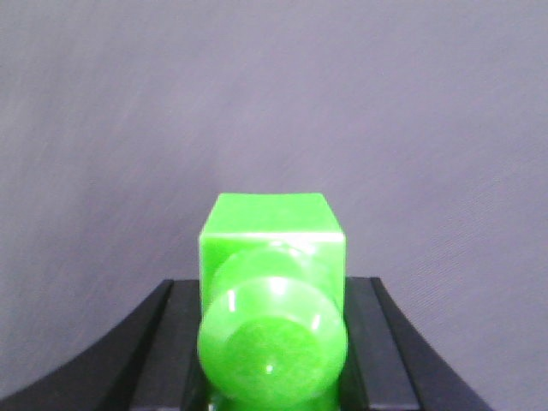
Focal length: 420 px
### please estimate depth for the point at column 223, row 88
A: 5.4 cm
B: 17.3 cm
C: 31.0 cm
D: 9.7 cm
C

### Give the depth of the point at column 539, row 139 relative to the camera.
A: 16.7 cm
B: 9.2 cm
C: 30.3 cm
C

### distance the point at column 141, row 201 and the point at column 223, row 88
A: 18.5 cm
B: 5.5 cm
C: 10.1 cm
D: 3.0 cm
C

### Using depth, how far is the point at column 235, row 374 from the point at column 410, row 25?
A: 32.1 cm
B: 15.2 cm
A

